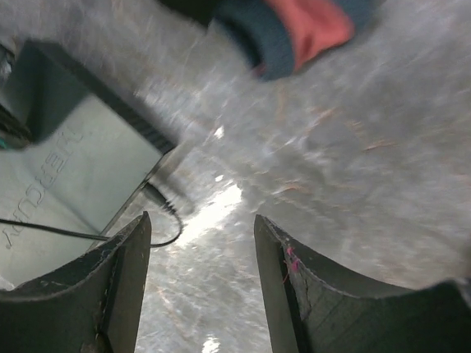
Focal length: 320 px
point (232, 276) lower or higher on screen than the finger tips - Lower.
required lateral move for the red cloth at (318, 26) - Right.
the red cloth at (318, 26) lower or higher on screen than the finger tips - Higher.
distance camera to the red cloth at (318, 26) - 5.6 inches.
